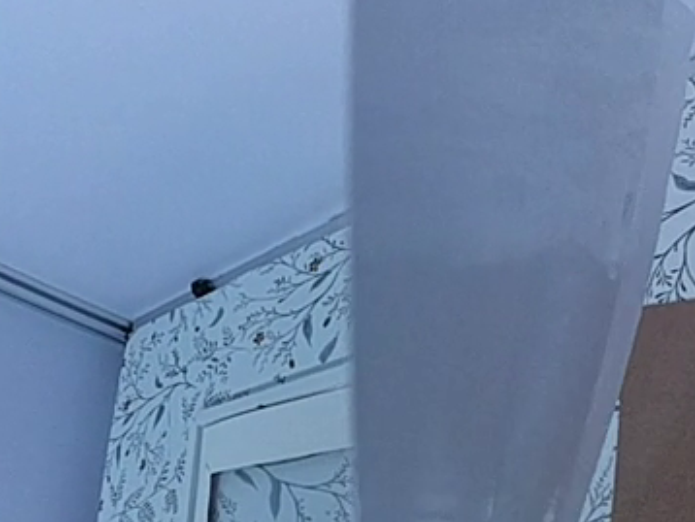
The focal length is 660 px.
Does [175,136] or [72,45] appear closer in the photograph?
[72,45]

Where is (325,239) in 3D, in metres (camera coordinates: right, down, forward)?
(-0.021, -0.021, 0.639)

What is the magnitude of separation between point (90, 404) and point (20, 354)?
4.75 inches

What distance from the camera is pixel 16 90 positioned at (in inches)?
20.50

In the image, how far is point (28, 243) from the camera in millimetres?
741

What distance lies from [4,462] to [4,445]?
0.02 metres

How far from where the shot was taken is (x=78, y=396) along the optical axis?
0.84m

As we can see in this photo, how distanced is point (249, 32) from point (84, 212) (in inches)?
12.73

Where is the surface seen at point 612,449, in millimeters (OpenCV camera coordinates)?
(156, 109, 356)

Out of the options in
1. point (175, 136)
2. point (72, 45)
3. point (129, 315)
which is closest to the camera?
point (72, 45)

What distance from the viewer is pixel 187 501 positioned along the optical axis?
2.037ft

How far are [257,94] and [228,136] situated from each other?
0.198 ft

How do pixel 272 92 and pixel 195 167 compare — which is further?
pixel 195 167

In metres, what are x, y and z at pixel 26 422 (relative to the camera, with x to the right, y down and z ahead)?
(-0.419, 0.200, 0.772)

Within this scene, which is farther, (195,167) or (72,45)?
(195,167)

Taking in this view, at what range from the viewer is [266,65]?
0.49 meters

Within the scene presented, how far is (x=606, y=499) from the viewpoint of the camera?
34.5cm

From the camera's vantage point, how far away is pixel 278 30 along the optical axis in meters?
0.46

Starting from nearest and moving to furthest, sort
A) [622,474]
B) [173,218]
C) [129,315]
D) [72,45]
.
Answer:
[622,474], [72,45], [173,218], [129,315]

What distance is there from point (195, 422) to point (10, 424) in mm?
287

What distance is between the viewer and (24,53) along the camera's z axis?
483 mm

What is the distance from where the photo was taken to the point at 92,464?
81.6cm

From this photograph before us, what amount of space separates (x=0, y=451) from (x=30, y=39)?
521 mm
